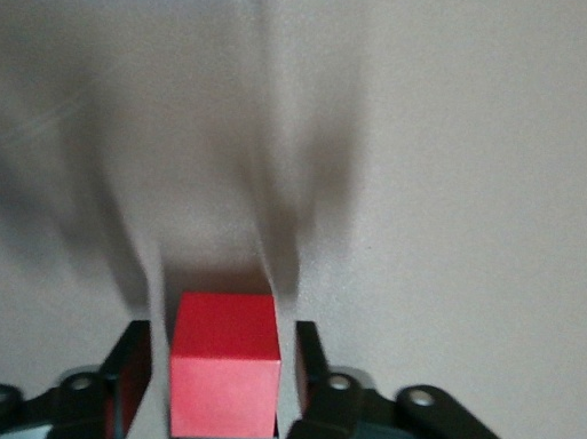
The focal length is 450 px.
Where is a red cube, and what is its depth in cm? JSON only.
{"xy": [225, 368], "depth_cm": 12.7}
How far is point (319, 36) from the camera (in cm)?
13.0
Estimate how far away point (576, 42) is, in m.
0.132
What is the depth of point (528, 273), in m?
0.166
